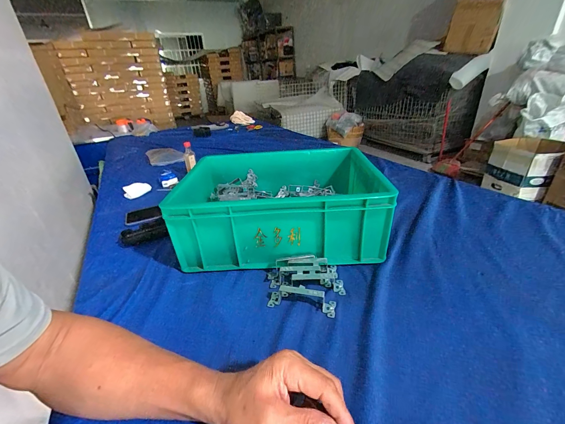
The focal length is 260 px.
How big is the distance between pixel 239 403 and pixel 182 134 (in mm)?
1588

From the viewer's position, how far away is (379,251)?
0.491 m

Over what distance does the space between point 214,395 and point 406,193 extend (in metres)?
0.700

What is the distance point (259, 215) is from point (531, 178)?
6.654ft

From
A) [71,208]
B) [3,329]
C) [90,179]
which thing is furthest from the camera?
[90,179]

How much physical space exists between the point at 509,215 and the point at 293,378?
2.154 feet

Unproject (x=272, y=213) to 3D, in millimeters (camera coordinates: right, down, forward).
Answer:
(-17, 2, 445)

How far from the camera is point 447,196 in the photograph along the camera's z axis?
0.695 metres

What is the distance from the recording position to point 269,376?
0.244 metres

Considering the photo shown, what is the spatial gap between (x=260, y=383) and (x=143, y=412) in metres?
0.142

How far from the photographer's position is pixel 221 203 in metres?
0.430

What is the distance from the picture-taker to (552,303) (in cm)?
38.7

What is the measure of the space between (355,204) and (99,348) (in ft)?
1.308

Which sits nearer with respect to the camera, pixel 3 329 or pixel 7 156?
pixel 3 329

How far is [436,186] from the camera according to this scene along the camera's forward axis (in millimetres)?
749

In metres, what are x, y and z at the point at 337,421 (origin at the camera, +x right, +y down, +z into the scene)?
(0.047, 0.179, 0.226)

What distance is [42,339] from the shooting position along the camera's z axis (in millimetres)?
286

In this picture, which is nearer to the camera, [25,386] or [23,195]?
[25,386]

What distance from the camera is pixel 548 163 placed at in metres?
1.576

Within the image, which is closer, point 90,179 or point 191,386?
point 191,386

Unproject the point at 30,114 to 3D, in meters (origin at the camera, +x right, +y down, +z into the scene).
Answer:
(-1.005, -0.387, 1.049)

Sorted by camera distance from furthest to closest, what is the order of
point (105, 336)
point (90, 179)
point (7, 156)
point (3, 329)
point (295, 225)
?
1. point (90, 179)
2. point (7, 156)
3. point (295, 225)
4. point (105, 336)
5. point (3, 329)

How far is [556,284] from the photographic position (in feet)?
1.370
